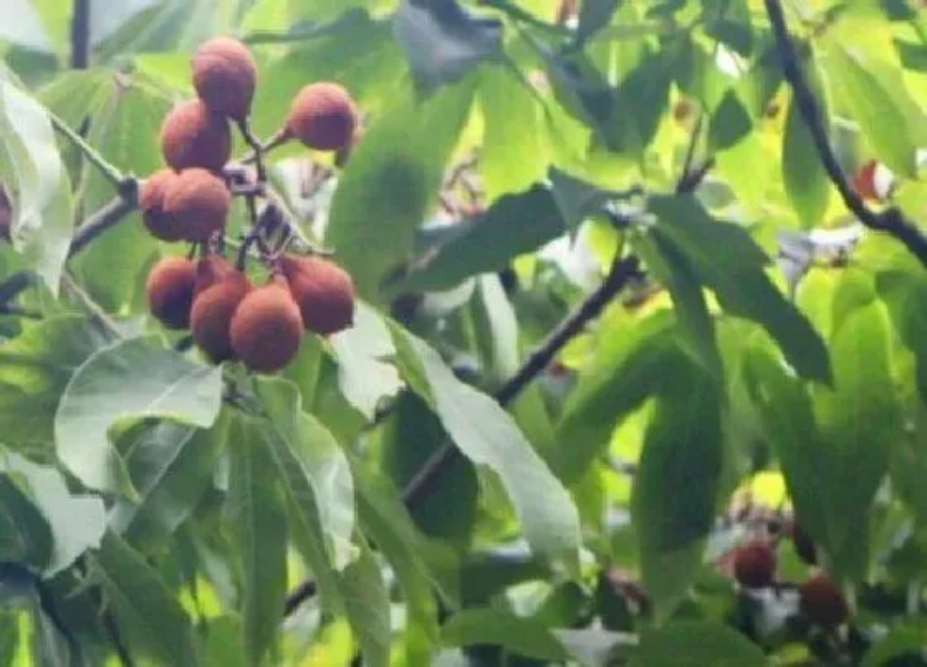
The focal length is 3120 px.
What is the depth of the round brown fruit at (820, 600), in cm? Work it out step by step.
Opposite edges: (823, 573), (823, 627)
Physical size ~ 2.7 cm
Size in pixels = 627 - 573 = 54 px
Depth = focal length * physical size / size in pixels = 3120 * 2.7 / 54 = 156.0 cm
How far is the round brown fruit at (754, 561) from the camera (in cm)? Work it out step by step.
Opposite edges: (754, 540), (754, 588)
Physical size ~ 2.4 cm
Size in pixels = 588 - 540 = 48 px
Depth = focal length * physical size / size in pixels = 3120 * 2.4 / 48 = 156.0 cm
